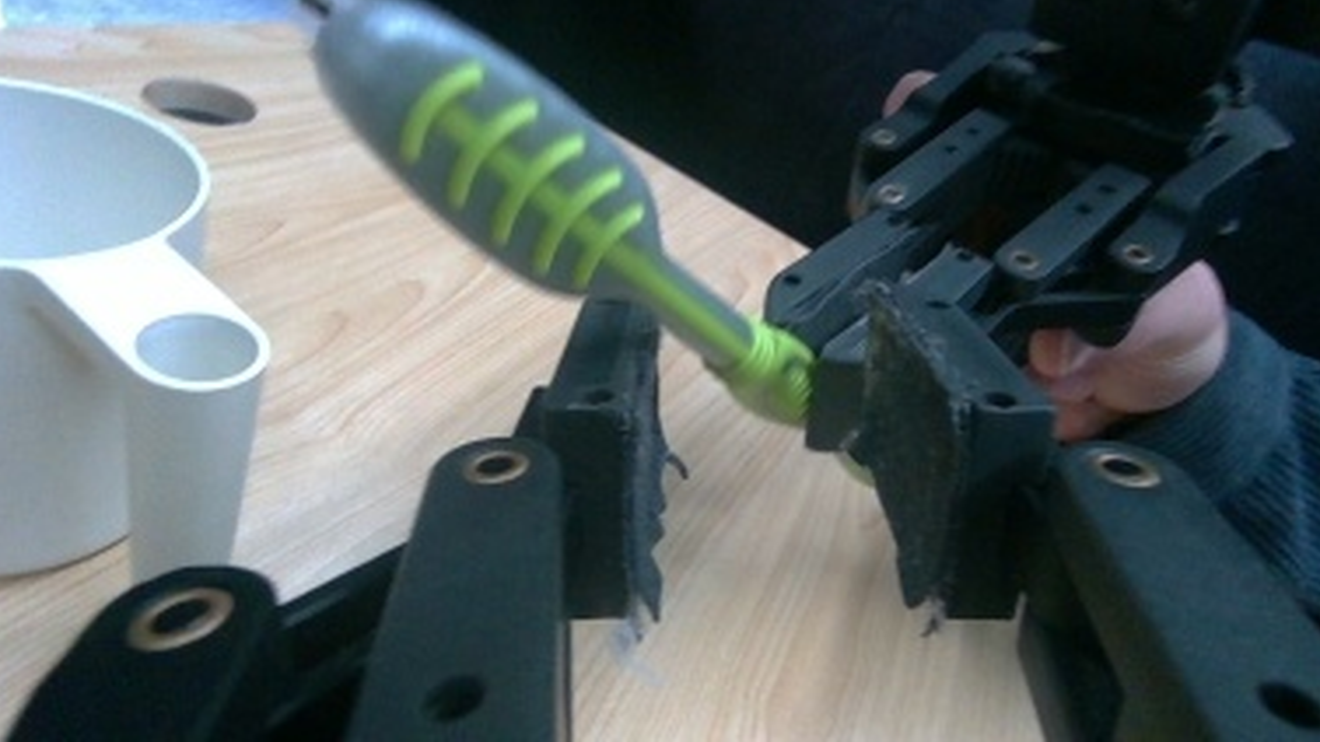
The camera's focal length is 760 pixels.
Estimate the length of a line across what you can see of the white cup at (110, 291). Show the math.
Real span ≈ 11.0 cm
Endpoints: (110, 103), (110, 540)
Span in pixels = 540 - 103 = 437 px
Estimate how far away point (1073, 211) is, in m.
0.15
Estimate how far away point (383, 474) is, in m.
0.25
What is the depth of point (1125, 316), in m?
0.14
